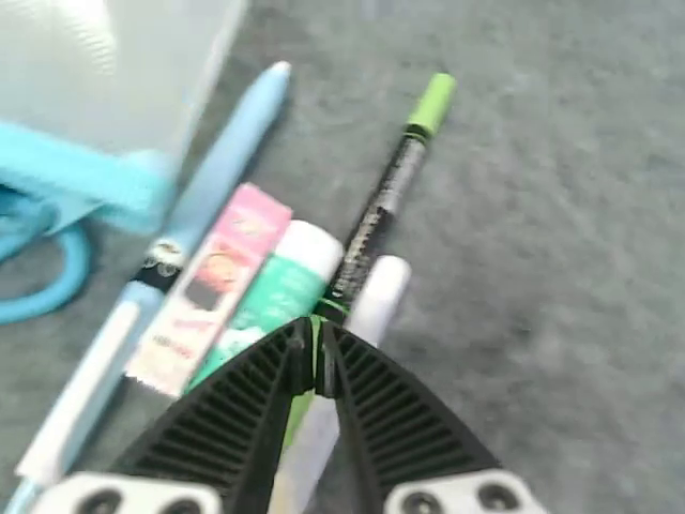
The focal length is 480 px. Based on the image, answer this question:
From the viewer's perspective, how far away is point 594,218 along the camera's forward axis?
19.7 cm

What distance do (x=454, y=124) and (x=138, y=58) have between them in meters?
0.11

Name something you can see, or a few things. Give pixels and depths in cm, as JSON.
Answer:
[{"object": "green-capped pen", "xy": [390, 182], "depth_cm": 16.2}, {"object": "pink box", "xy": [209, 300], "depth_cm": 13.1}, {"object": "white tube", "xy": [368, 304], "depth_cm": 15.2}, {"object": "long blue pen", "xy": [215, 161], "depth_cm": 14.4}]

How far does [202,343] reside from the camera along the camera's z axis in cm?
13.0

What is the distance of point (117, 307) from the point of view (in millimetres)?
132

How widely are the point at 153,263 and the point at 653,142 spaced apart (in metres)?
0.21

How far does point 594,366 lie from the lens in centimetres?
18.5

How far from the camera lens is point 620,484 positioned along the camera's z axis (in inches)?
7.08

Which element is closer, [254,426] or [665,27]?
[254,426]

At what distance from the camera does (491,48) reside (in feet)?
0.64

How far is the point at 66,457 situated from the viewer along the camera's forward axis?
12.4cm

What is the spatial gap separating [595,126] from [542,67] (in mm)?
34

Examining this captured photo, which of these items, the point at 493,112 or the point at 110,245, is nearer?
the point at 110,245

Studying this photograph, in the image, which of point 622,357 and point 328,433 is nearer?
point 328,433

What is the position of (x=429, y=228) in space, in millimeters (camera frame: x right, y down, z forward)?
(27, -10, 172)

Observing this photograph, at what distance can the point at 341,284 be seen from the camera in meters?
0.15

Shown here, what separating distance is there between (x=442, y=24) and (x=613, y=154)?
9.1 cm

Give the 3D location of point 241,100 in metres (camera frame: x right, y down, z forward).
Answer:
(-0.036, -0.051, 0.158)
